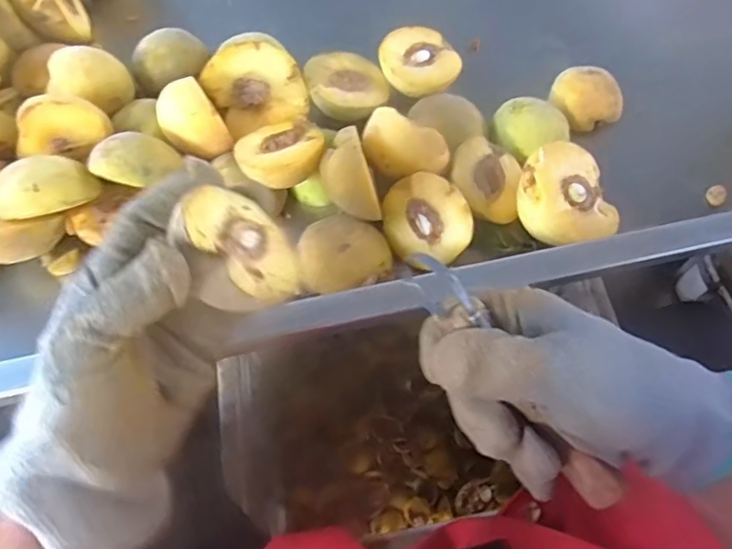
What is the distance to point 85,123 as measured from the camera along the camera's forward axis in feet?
1.401

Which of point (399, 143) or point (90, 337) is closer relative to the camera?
point (90, 337)

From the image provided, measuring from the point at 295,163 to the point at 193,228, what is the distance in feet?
0.519

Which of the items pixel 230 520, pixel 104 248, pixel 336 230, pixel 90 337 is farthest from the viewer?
pixel 230 520

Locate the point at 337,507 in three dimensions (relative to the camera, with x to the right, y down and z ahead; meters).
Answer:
(-0.030, 0.262, 0.676)

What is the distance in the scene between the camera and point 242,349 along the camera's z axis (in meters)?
0.312

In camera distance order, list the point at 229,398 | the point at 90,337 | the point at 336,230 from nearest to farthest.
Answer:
the point at 90,337
the point at 336,230
the point at 229,398

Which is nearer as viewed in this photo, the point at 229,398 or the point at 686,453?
the point at 686,453

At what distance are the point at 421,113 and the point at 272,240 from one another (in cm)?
22.1

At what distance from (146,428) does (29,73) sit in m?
0.365

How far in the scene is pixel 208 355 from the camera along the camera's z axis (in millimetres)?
301

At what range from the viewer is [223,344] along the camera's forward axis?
11.97 inches

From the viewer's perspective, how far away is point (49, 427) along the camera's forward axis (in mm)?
242

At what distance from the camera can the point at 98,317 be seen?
23.3 cm

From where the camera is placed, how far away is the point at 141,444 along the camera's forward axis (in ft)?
0.868

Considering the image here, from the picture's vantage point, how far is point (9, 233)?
1.263 feet

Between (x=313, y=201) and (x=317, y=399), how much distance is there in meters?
0.360

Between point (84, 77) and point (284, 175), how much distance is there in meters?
0.186

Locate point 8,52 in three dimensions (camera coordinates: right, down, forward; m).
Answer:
(-0.284, -0.179, 0.480)

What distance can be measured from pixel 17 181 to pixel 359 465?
18.64 inches

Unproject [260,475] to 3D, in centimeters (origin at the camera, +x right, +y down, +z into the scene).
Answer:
(-9.4, 18.0, 54.5)

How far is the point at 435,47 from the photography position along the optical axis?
47.7 cm

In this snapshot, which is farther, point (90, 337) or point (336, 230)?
point (336, 230)
